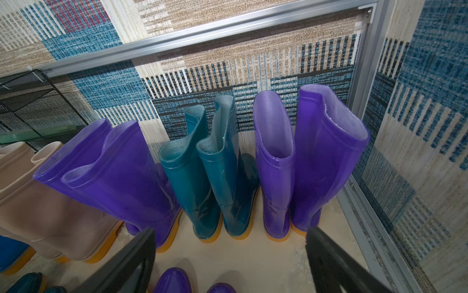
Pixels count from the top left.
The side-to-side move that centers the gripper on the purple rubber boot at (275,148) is 5.4 centimetres to the right.
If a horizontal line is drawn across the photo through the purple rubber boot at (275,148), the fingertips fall below it.
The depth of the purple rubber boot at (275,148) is 20.9 centimetres.
